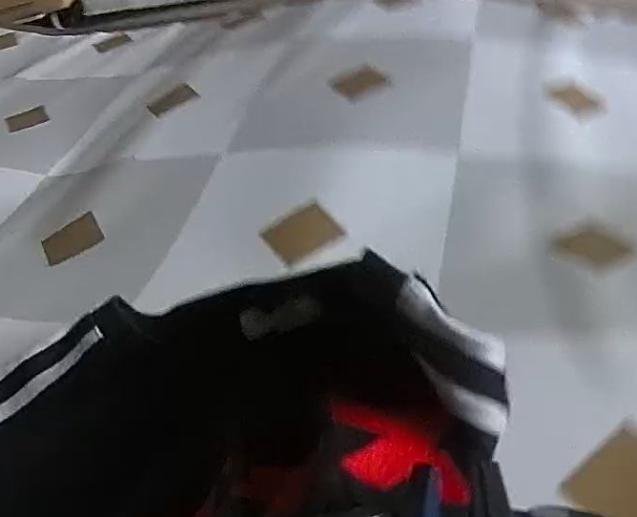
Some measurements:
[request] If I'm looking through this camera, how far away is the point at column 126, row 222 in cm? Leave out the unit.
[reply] 47
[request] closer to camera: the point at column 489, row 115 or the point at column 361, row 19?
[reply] point at column 489, row 115
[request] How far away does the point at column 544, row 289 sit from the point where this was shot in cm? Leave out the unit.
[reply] 35
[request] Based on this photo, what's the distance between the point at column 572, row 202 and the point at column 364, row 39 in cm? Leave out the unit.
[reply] 28
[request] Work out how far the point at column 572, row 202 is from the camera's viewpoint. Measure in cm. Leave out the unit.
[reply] 42
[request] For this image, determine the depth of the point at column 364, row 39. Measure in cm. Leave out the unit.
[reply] 62
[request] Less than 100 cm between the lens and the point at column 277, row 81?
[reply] yep
